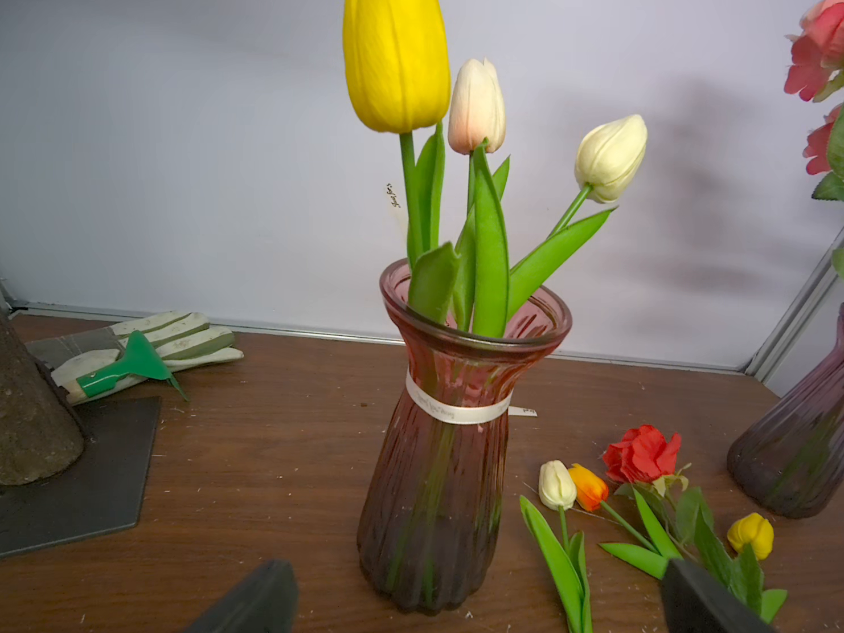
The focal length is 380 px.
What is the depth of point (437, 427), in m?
0.203
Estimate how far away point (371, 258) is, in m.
0.522
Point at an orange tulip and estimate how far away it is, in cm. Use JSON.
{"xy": [593, 493], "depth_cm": 37.6}
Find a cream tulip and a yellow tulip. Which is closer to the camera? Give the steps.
Cream tulip: pixel (611, 148), depth ~ 20.7 cm
Yellow tulip: pixel (395, 37), depth ~ 11.7 cm
Depths: 11.7 < 20.7
Closer: yellow tulip
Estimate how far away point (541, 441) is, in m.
0.454
